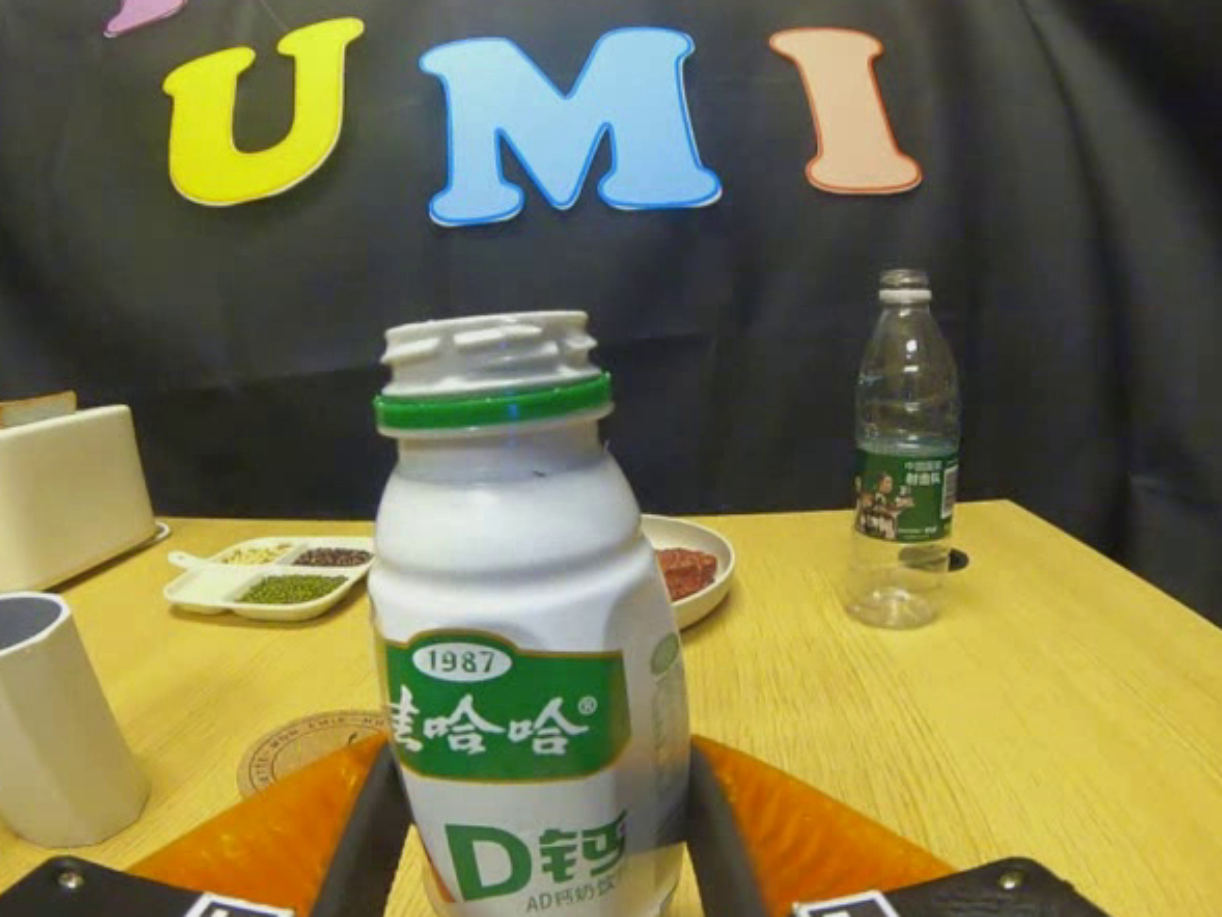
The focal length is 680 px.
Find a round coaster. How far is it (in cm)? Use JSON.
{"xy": [260, 762], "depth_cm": 26.0}
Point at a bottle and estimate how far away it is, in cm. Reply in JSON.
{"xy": [519, 602], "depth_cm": 9.6}
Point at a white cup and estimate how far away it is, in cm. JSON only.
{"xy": [11, 700], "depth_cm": 16.4}
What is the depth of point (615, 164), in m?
0.747
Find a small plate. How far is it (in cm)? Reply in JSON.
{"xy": [675, 534], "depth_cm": 50.3}
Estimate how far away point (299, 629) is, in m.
0.422
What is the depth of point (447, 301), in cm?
80.8
